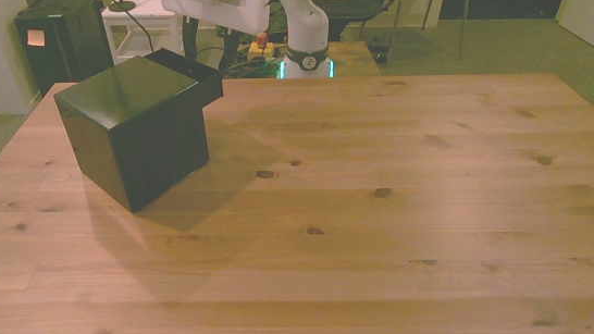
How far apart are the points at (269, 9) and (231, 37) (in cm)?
7.8
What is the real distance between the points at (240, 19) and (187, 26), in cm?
11.4
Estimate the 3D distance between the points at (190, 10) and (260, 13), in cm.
13.2
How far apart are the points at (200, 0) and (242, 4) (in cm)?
7.8
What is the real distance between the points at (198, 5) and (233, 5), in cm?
6.8
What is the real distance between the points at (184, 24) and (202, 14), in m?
0.050
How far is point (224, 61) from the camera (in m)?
0.722
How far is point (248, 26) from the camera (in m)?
0.671
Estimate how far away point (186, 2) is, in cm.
71.7
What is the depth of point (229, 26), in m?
0.690
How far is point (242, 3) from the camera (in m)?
0.668
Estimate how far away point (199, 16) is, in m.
0.713
